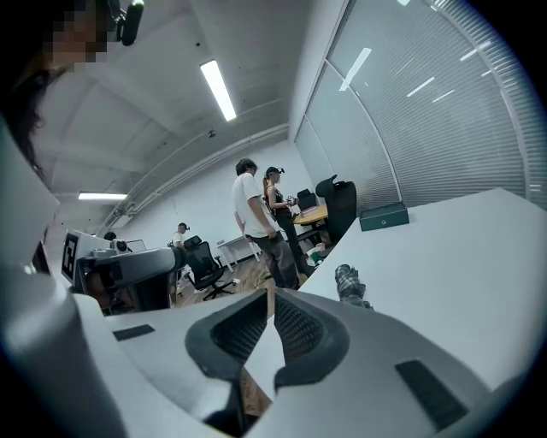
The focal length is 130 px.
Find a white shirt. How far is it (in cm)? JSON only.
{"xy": [245, 189], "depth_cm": 115.4}
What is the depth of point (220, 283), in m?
2.291
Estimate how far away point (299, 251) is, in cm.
169.2
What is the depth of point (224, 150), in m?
2.504
